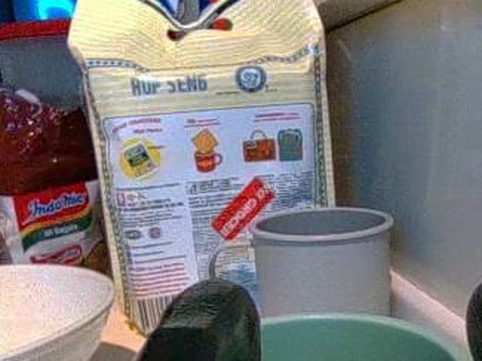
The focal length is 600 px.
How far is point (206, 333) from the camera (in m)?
0.080
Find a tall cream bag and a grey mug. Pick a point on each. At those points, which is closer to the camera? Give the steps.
Tall cream bag: pixel (208, 137), depth ≈ 37.3 cm
Grey mug: pixel (319, 260), depth ≈ 32.9 cm
Depths: 32.9 < 37.3
Closer to the camera: grey mug
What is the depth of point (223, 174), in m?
0.383
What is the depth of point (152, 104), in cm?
36.0
